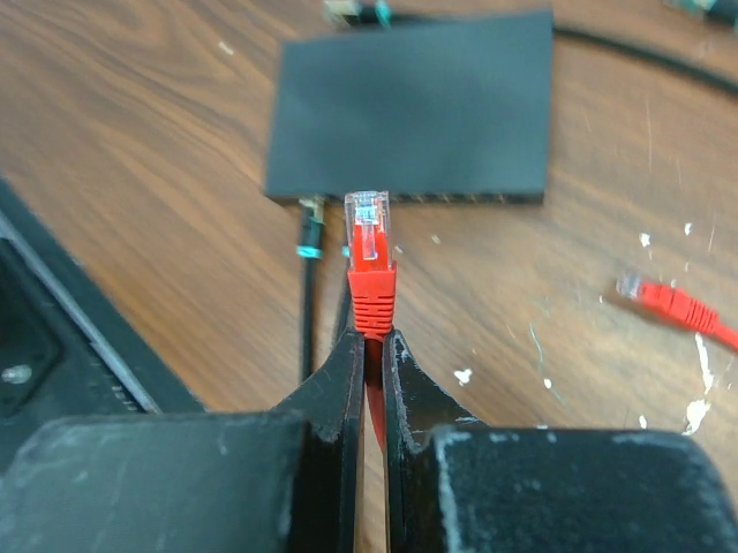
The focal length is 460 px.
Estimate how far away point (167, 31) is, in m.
0.345
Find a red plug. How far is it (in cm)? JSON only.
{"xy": [672, 304], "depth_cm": 19.9}
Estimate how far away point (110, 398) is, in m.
0.309
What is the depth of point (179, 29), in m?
0.342
